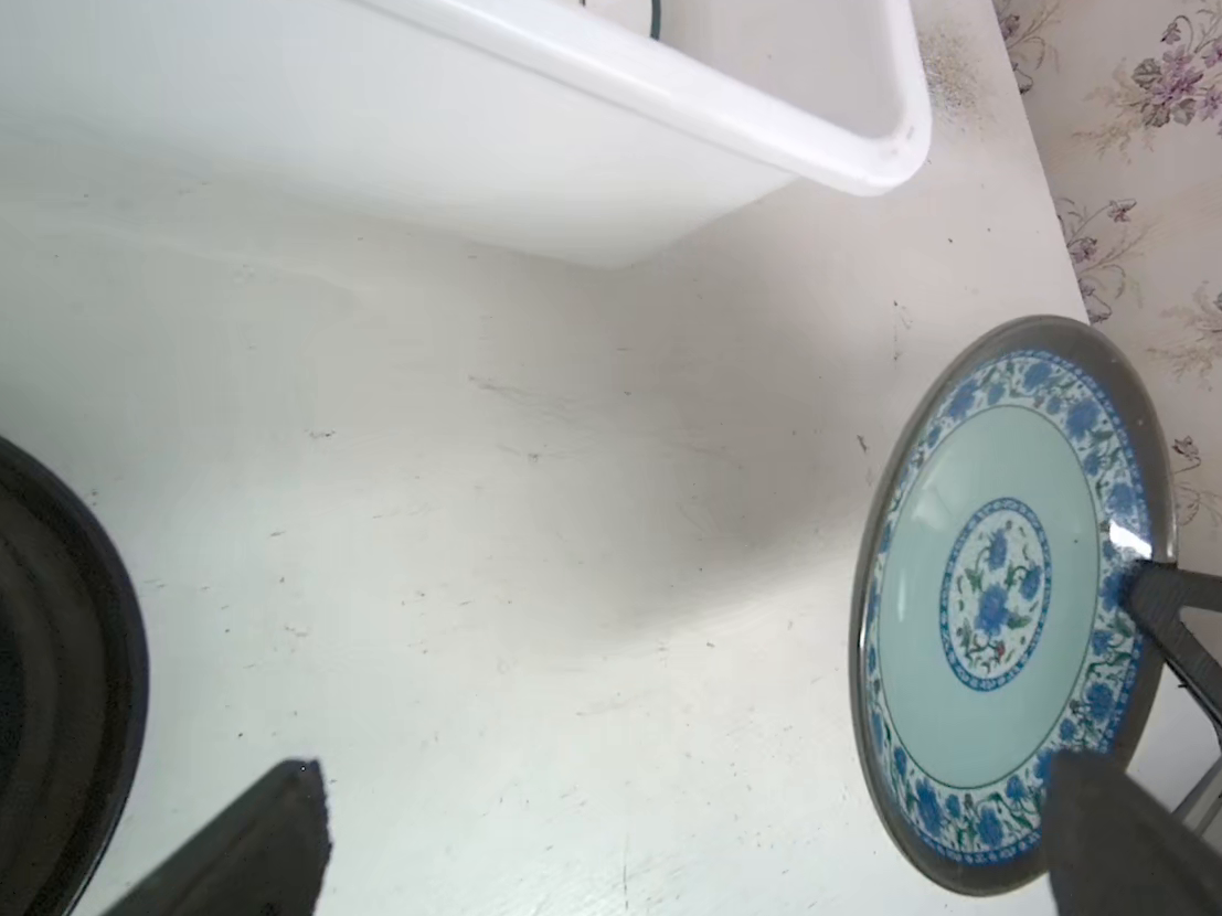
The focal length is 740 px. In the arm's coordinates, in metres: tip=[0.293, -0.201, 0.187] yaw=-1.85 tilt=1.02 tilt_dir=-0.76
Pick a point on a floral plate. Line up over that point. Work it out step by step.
Floral plate: pixel (1019, 513)
Where the gripper would land: (346, 741)
Offset right in the image ≈ 0.152 m
Offset up in the image ≈ 0.060 m
Image right, in the arm's axes = (cos(yaw), sin(yaw)) = (cos(-1.85), sin(-1.85)) = (-0.276, -0.961)
Image up, in the arm's axes = (-sin(yaw), cos(yaw)) = (0.961, -0.276)
Move = offset right × image right + offset up × image up = 0.152 × (-0.276, -0.961) + 0.060 × (0.961, -0.276) = (0.016, -0.163) m
New position = tip + move = (0.293, -0.201) + (0.016, -0.163) = (0.309, -0.364) m
Length of the move = √(0.016² + (-0.163)²) = 0.164 m
Lined up before the move (within 0.02 m)? 0.164 ≥ 0.02, so no
